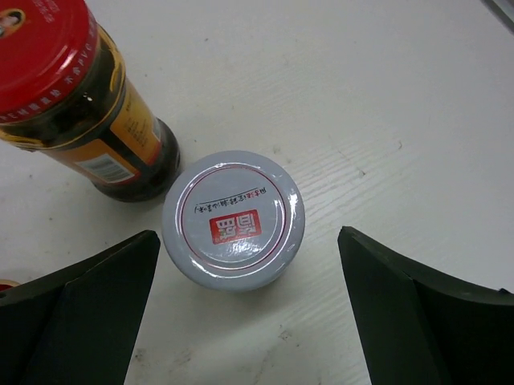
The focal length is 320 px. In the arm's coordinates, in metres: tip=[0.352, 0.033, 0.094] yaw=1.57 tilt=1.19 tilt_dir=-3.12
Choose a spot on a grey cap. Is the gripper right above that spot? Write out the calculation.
Grey cap: at (234, 212)
Spot straight below the gripper: (247, 236)
Error right in the image ≈ -0.004 m
Error up in the image ≈ 0.006 m
Image right, in the arm's axes = (cos(yaw), sin(yaw)) = (cos(1.57), sin(1.57)) = (0.001, 1.000)
Image up, in the arm's axes = (-sin(yaw), cos(yaw)) = (-1.000, 0.001)
Move = error right × image right + error up × image up = -0.004 × (0.001, 1.000) + 0.006 × (-1.000, 0.001) = (-0.006, -0.004) m
Target = tip + move = (0.352, 0.033) + (-0.006, -0.004) = (0.346, 0.029) m
Length of the move = √((-0.006)² + (-0.004)²) = 0.007 m
Lined up (within 0.02 m)? 0.007 < 0.02, so yes
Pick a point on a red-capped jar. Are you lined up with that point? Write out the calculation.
Red-capped jar: at (72, 107)
Spot straight below the gripper: (247, 236)
Error right in the image ≈ -0.064 m
Error up in the image ≈ 0.043 m
Image right, in the arm's axes = (cos(yaw), sin(yaw)) = (cos(1.57), sin(1.57)) = (0.001, 1.000)
Image up, in the arm's axes = (-sin(yaw), cos(yaw)) = (-1.000, 0.001)
Move = error right × image right + error up × image up = -0.064 × (0.001, 1.000) + 0.043 × (-1.000, 0.001) = (-0.043, -0.064) m
Target = tip + move = (0.352, 0.033) + (-0.043, -0.064) = (0.309, -0.031) m
Length of the move = √((-0.043)² + (-0.064)²) = 0.077 m
Lined up (within 0.02 m)? 0.077 ≥ 0.02, so no
